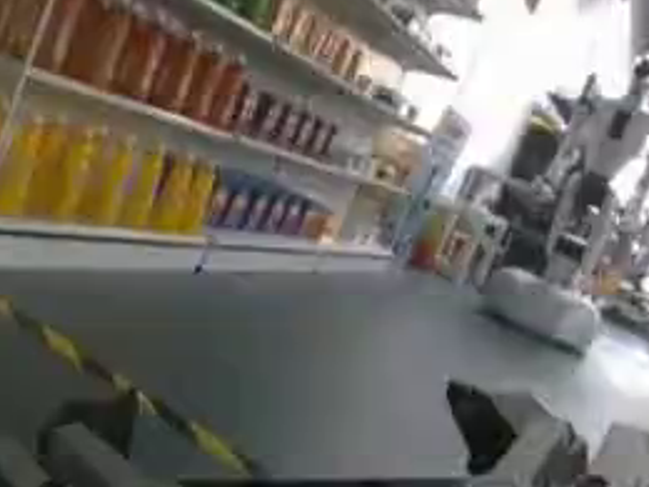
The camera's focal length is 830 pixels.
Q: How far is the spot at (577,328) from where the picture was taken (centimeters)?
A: Around 466.4 cm.
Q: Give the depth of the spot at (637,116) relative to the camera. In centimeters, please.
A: Roughly 473.9 cm.
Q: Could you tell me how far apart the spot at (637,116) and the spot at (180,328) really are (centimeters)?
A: About 358.2 cm, straight-line.
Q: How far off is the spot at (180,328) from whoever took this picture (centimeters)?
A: 198.1 cm or so.
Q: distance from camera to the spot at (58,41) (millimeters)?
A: 1835 mm from the camera.
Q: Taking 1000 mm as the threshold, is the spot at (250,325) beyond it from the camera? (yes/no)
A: yes
